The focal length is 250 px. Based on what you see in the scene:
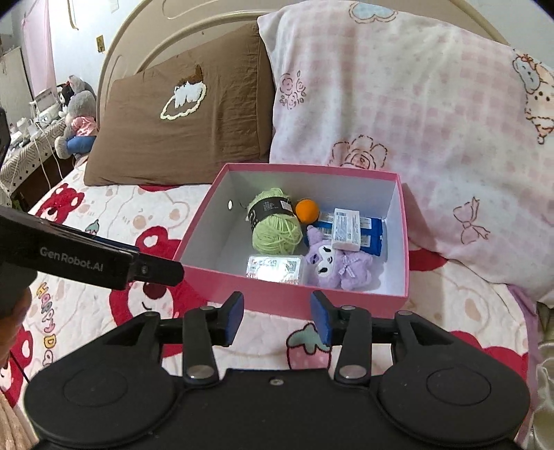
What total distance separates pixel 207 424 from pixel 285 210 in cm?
35.6

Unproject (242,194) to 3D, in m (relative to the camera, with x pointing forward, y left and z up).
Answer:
(0.466, 0.061, 0.082)

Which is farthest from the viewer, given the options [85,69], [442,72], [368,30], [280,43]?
[85,69]

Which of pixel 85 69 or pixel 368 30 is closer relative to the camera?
pixel 368 30

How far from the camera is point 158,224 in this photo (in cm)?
50.2

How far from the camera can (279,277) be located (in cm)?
33.7

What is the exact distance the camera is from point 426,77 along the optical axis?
0.267m

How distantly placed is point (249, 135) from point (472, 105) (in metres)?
0.401

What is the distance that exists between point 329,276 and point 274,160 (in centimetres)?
25.6

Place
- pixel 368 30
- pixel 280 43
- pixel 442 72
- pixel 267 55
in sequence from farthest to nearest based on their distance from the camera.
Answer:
pixel 267 55 > pixel 280 43 > pixel 368 30 > pixel 442 72

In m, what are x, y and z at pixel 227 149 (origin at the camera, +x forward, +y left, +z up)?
(0.482, 0.096, 0.177)

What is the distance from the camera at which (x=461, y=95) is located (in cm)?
24.9

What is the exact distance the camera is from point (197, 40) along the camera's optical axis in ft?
1.559

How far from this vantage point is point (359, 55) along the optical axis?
302 millimetres

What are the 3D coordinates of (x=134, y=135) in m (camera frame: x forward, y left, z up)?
(0.558, 0.366, 0.270)

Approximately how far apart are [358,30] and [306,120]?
18.4cm

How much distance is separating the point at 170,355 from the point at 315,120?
0.434 m

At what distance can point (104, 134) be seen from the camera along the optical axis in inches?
23.94

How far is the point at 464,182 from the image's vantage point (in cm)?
30.3

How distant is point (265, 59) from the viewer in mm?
417

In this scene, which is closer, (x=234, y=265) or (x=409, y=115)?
(x=409, y=115)

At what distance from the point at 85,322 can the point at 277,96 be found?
553mm

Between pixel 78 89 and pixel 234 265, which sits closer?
pixel 234 265
